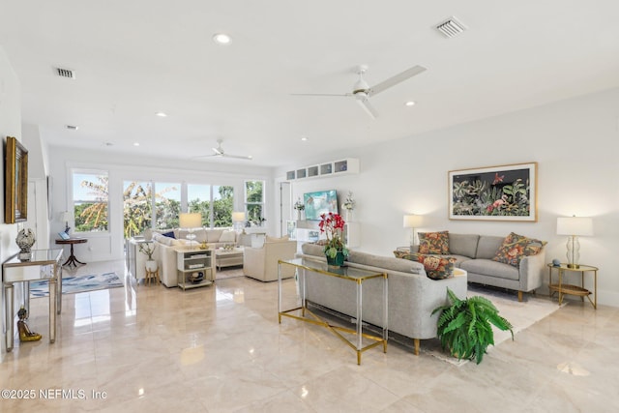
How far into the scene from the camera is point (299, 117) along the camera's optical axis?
5062 mm

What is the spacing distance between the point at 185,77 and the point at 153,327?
2.78m

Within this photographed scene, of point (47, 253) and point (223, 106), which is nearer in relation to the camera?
point (47, 253)

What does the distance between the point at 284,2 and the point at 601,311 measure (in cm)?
496

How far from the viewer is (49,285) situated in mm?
2953

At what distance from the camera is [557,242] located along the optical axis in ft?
14.8

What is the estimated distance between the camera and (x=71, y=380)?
2375mm

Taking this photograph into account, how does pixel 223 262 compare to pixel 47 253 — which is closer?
pixel 47 253

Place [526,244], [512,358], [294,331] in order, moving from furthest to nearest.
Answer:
[526,244] → [294,331] → [512,358]

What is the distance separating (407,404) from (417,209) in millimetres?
4665

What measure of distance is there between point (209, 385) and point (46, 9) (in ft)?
9.88

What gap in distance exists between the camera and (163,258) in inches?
208

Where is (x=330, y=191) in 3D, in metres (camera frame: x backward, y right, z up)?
(-8.12, 0.54, 0.38)

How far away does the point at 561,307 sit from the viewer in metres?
4.04

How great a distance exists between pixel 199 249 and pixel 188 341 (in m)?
2.31

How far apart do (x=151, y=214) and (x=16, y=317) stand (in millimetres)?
5131

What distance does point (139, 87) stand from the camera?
148 inches

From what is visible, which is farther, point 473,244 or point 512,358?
point 473,244

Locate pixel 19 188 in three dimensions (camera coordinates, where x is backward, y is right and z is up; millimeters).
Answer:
(-3324, -3077, 195)

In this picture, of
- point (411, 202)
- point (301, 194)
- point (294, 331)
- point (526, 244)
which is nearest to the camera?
point (294, 331)

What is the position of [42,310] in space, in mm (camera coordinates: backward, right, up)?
(-3967, -3389, -1324)

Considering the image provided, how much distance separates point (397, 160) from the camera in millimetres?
6695

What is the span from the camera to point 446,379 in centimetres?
235
